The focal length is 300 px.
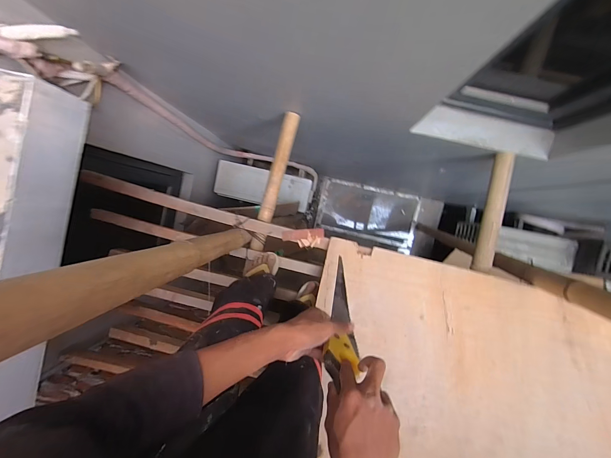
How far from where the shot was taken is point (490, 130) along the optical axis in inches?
42.61

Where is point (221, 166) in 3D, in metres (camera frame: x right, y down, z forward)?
(-0.635, -0.472, 2.253)

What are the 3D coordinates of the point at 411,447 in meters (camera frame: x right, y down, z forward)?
(0.286, 0.591, 0.802)

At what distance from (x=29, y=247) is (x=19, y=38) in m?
0.570

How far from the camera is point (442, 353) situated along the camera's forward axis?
92.8 centimetres

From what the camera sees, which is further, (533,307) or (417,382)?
(533,307)

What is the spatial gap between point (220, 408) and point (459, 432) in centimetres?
71.3

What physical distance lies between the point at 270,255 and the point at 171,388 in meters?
0.808

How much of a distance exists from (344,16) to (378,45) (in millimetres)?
347

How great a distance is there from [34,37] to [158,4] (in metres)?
0.414

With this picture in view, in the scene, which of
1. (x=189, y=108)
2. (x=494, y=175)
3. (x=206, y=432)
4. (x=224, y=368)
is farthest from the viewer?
(x=189, y=108)

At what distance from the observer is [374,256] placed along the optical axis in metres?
1.074

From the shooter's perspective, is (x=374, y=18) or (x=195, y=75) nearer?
(x=195, y=75)

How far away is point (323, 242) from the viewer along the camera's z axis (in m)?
1.101

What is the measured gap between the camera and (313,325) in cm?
40.6

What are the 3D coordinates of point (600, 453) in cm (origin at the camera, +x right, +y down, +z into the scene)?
(81.3, 61.9, 81.9)

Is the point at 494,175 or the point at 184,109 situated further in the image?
the point at 184,109

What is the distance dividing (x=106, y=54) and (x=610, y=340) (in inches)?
74.85

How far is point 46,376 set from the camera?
113.0 centimetres

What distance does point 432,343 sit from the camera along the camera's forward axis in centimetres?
93.4

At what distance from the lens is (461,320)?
97.0 cm

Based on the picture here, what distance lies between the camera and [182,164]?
1867mm

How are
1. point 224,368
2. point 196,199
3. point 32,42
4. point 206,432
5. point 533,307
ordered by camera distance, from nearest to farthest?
1. point 224,368
2. point 206,432
3. point 32,42
4. point 533,307
5. point 196,199
